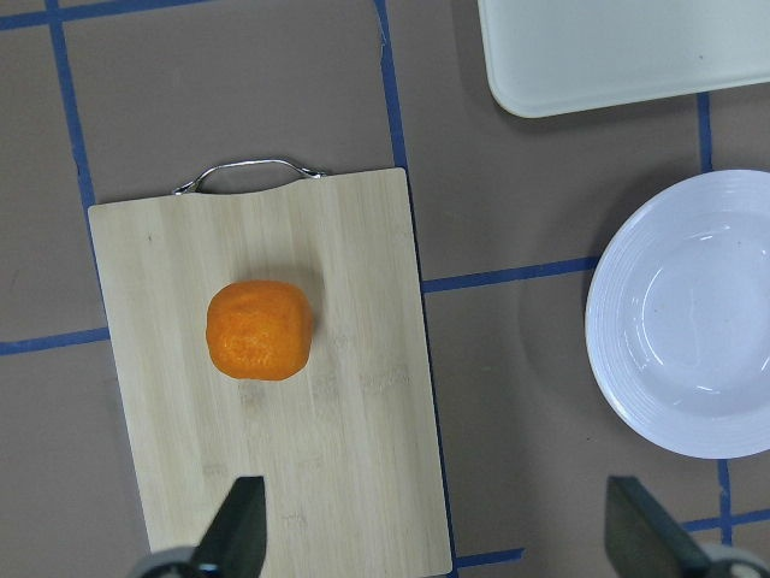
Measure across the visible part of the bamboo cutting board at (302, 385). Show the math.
Actual span ≈ 24.1 cm
Edge pixels: (124, 407), (428, 370)
Apparent span = √((428 − 124)² + (407 − 370)²) = 306 px
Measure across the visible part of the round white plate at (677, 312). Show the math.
Actual span ≈ 20.8 cm
Edge pixels: (677, 184), (677, 452)
Apparent span = 452 − 184 = 268 px
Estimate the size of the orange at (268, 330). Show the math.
Actual span ≈ 7.1 cm
Edge pixels: (206, 330), (312, 330)
Apparent span = 312 − 206 = 106 px
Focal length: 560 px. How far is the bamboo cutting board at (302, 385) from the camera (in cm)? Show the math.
Distance from the camera = focal length × actual span / apparent span = 560 × 24.1 / 306 = 44.1 cm
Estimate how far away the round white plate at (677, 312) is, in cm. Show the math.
Distance from the camera = focal length × actual span / apparent span = 560 × 20.8 / 268 = 43.5 cm
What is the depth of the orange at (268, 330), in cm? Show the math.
Distance from the camera = focal length × actual span / apparent span = 560 × 7.1 / 106 = 37.5 cm
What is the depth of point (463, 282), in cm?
44.8
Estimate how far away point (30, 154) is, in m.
0.427
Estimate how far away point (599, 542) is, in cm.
47.9
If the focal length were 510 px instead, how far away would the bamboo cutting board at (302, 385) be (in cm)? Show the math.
Distance from the camera = focal length × actual span / apparent span = 510 × 24.1 / 306 = 40.2 cm
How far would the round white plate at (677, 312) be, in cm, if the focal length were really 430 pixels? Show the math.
Distance from the camera = focal length × actual span / apparent span = 430 × 20.8 / 268 = 33.4 cm
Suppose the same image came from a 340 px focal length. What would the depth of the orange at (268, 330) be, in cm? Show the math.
Distance from the camera = focal length × actual span / apparent span = 340 × 7.1 / 106 = 22.8 cm
